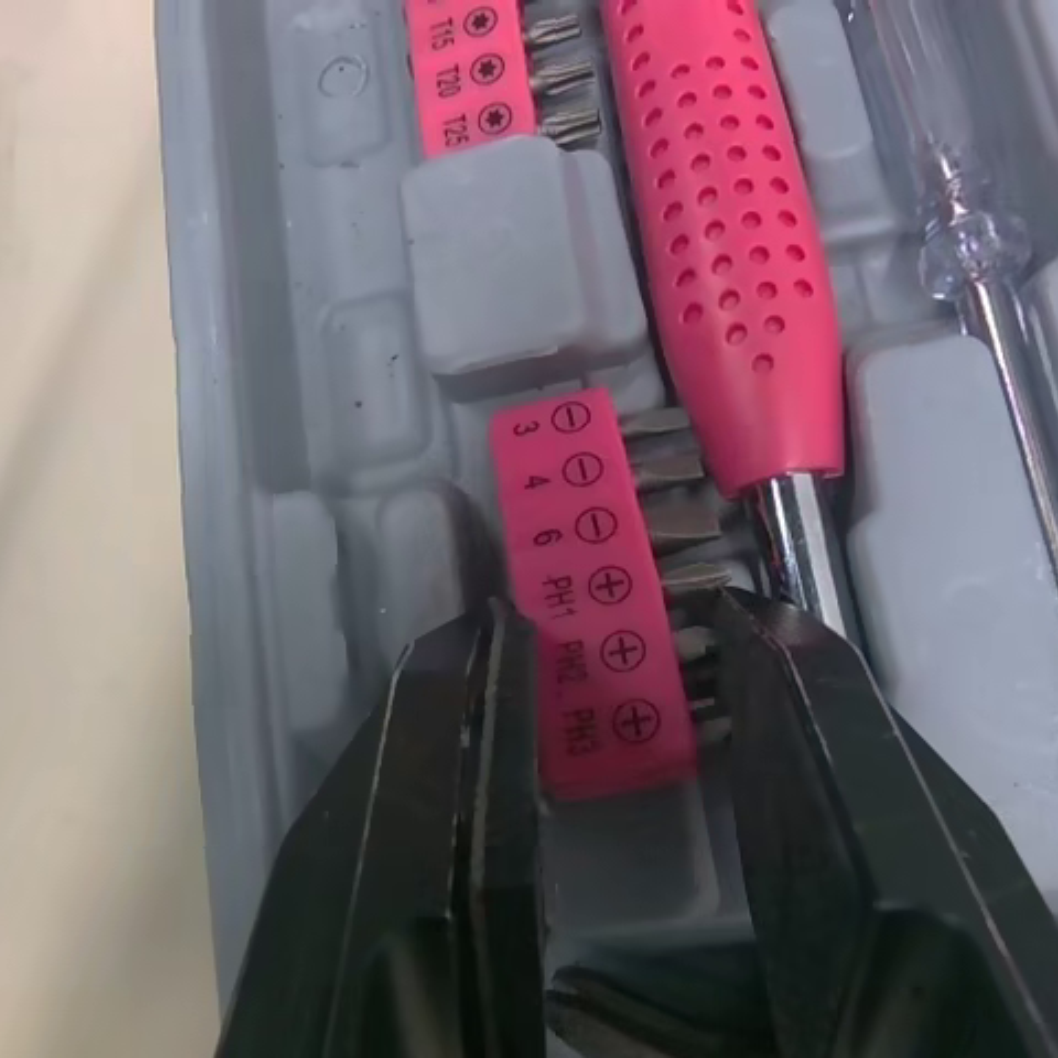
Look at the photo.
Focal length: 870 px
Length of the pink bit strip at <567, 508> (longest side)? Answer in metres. 0.047 metres
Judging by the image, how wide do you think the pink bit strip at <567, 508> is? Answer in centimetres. 1.7 centimetres
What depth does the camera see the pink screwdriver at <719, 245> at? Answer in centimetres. 10.5 centimetres
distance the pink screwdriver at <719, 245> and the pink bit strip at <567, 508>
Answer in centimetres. 3.7 centimetres
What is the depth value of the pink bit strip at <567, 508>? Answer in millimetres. 103 millimetres
